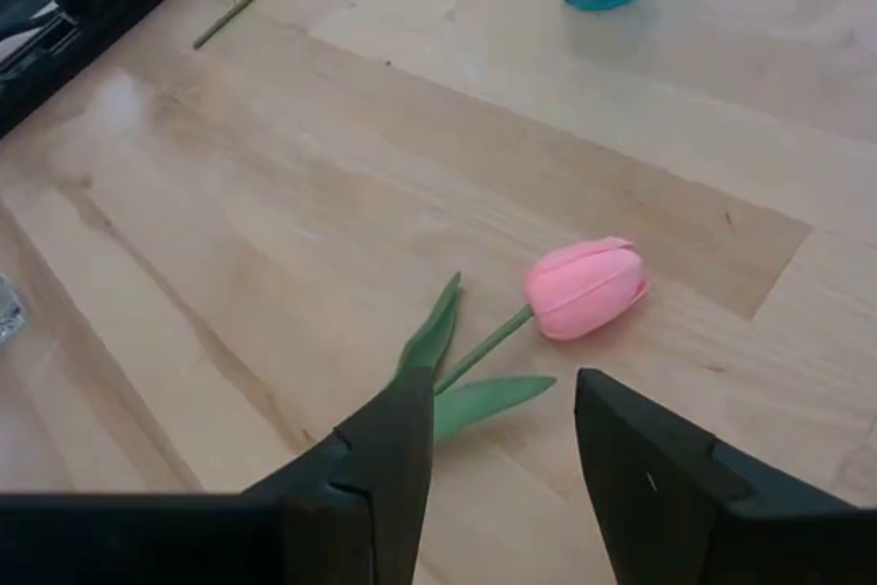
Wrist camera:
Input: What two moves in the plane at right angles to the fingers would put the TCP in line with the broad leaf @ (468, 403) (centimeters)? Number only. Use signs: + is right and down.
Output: -0.7, +4.5
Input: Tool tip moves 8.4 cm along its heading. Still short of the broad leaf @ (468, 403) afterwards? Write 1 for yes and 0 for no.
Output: 0
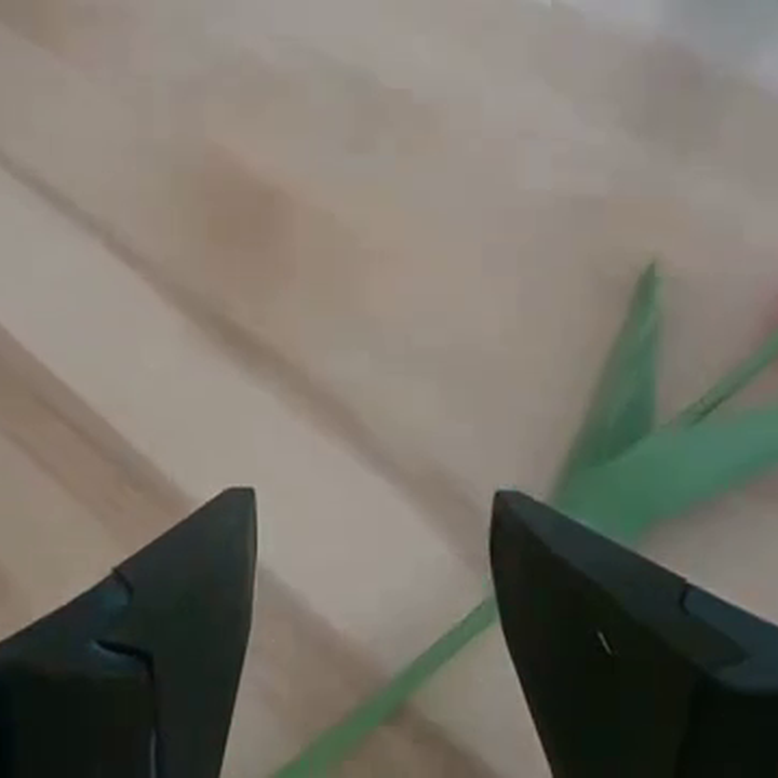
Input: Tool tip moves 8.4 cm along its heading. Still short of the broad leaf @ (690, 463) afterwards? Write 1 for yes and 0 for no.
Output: 0
